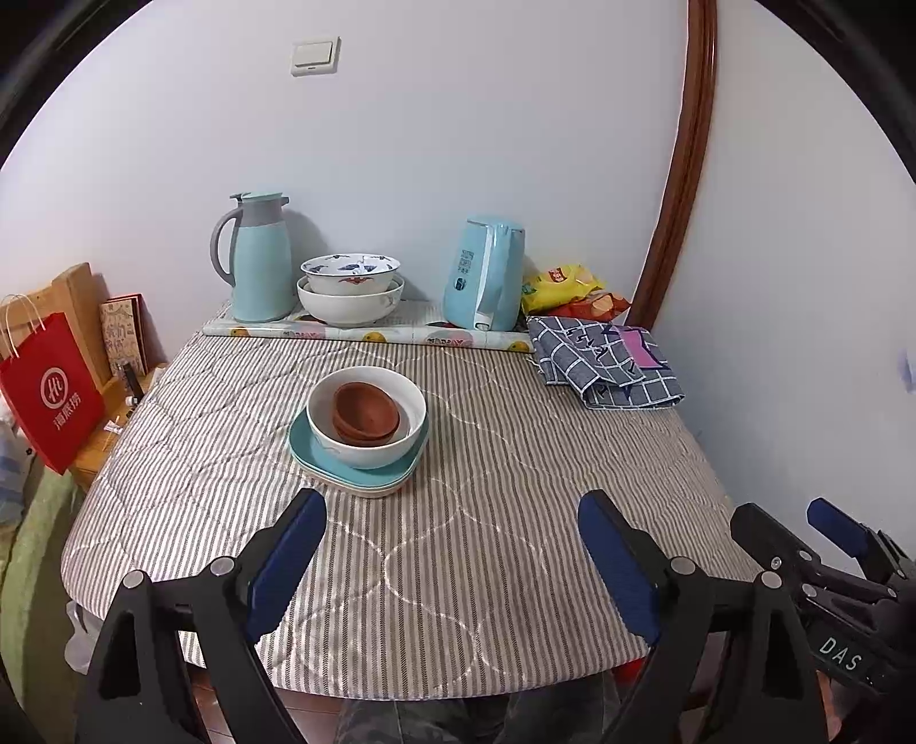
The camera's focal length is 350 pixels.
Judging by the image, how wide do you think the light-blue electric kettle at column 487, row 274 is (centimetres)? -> 13.0 centimetres
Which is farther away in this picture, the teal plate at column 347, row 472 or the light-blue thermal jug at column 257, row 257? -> The light-blue thermal jug
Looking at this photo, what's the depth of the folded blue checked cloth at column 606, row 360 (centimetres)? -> 56.8 centimetres
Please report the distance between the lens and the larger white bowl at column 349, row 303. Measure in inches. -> 20.7 inches
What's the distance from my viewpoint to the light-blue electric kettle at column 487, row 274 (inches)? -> 20.5 inches
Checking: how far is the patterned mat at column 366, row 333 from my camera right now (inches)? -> 22.1 inches
